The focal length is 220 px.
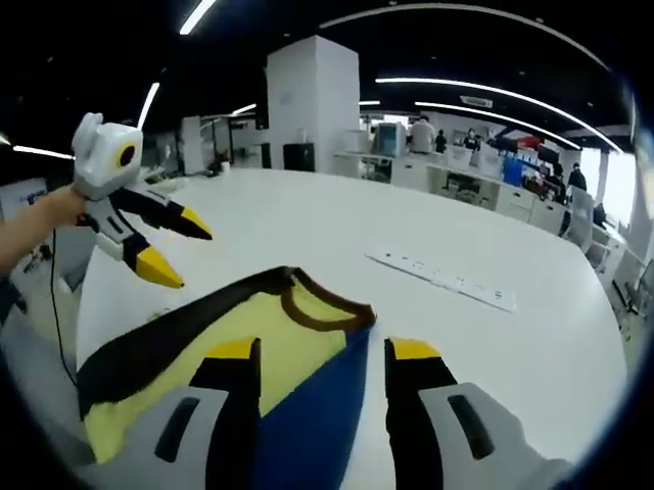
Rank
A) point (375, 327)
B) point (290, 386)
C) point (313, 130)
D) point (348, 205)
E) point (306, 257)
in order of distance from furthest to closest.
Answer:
point (313, 130), point (348, 205), point (306, 257), point (375, 327), point (290, 386)

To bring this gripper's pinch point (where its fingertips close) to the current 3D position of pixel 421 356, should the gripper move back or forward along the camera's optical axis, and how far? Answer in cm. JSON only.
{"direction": "back", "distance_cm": 5.2}

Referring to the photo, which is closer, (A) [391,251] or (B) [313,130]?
(A) [391,251]

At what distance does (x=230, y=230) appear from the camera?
0.541 m

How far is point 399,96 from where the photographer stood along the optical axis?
4772 millimetres

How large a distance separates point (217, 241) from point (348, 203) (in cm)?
42.6

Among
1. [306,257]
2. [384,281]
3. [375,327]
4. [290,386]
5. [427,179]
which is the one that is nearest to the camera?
[290,386]

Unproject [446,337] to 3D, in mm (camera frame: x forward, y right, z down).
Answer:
(231, 160, 120)

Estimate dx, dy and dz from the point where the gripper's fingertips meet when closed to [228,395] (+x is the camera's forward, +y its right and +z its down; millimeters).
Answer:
(-73, -43, -5)

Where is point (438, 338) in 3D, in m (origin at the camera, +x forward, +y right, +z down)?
(0.233, 0.149, 0.121)

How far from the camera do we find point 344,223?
0.558 metres

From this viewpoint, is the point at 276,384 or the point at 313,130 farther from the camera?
the point at 313,130

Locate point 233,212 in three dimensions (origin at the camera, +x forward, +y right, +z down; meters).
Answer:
(0.660, -0.294, -0.106)

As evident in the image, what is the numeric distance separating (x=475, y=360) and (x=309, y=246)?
0.370m

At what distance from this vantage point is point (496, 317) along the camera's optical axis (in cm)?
24.1

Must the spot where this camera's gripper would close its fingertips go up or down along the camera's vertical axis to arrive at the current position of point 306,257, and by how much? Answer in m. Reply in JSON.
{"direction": "up", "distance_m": 0.031}

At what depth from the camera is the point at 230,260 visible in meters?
0.408

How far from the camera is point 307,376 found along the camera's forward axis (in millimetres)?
197

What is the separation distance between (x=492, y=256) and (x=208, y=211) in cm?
86.4

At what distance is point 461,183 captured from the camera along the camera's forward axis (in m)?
3.733

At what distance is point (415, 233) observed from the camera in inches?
19.54

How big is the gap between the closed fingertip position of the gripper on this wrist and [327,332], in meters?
0.134

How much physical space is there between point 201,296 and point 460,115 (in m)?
6.622

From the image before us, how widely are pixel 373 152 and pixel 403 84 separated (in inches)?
148.30

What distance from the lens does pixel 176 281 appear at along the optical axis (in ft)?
0.506

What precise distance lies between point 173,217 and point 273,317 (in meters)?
0.179

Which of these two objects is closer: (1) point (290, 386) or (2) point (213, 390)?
(2) point (213, 390)
